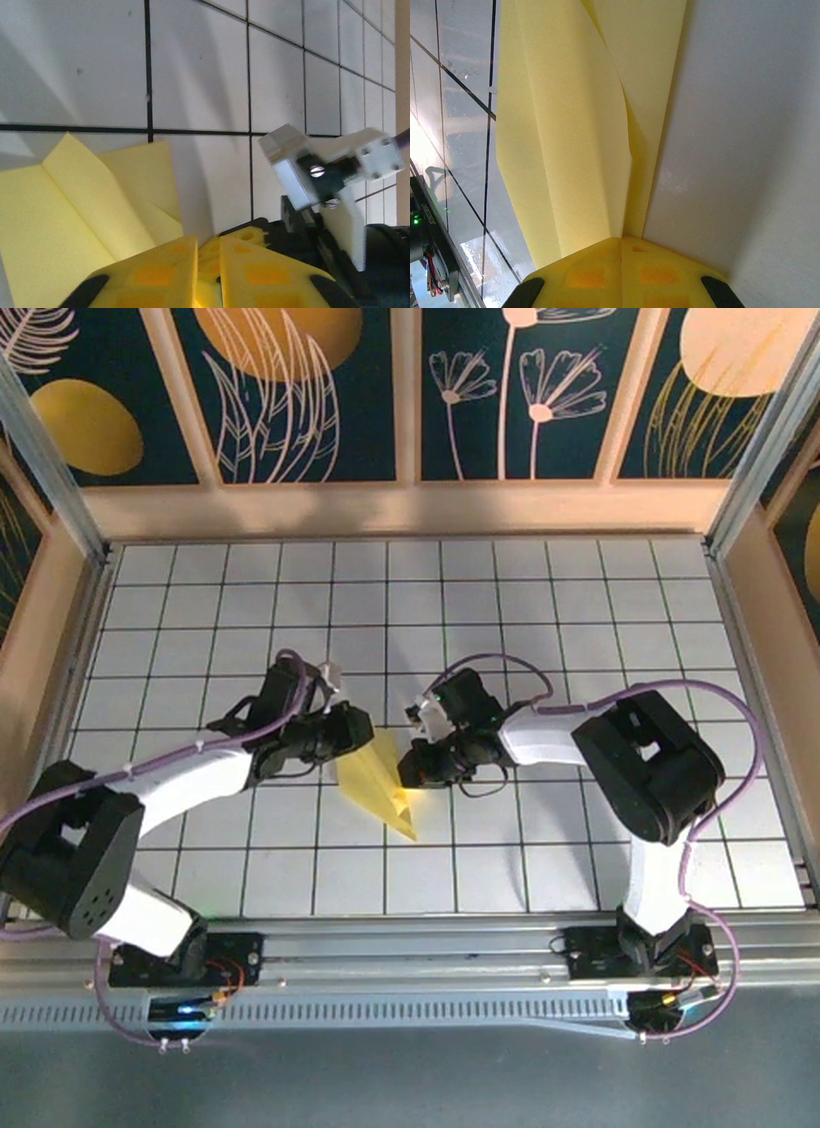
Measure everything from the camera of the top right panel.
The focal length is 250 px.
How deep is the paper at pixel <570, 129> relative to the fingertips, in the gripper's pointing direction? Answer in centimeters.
2.4cm
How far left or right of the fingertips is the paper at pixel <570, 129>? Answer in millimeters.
left 19mm
